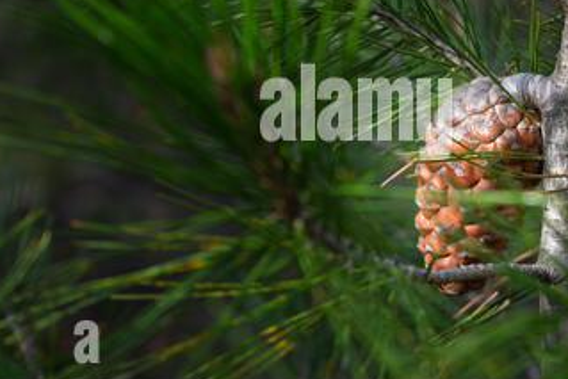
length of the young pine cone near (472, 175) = 85 mm
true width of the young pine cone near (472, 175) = 47 mm
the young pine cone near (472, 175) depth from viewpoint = 607 mm
